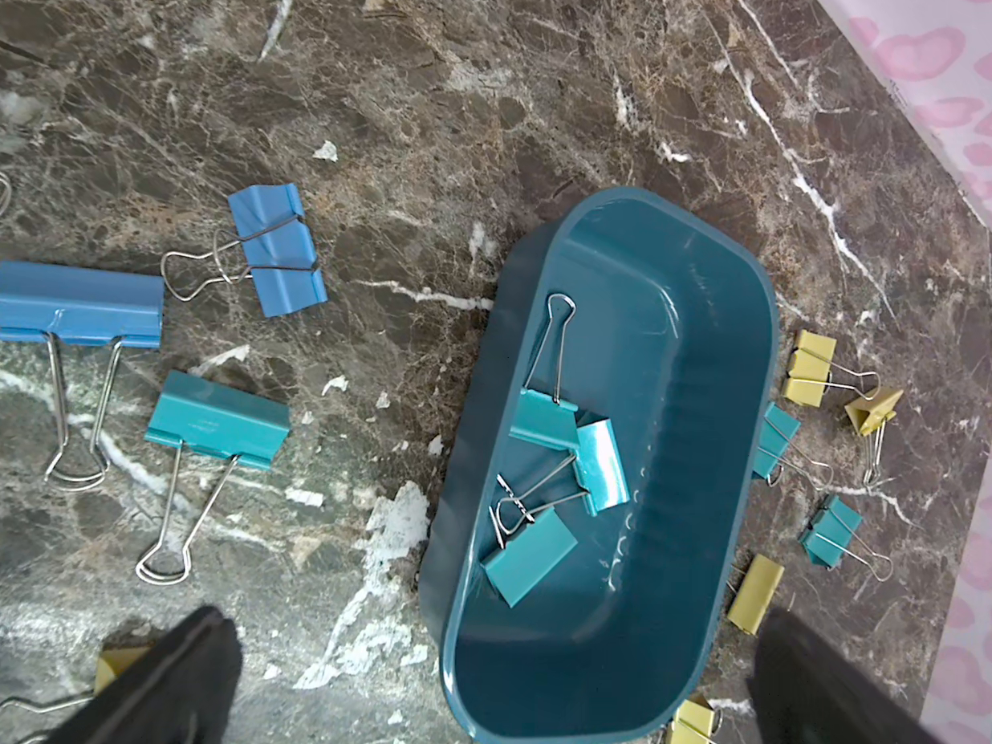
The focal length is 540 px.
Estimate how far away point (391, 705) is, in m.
0.280
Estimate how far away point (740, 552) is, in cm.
40.2
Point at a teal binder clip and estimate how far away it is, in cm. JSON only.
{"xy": [212, 420], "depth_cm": 21.9}
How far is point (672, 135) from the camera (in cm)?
34.7
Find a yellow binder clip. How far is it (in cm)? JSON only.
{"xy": [811, 366], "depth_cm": 40.7}
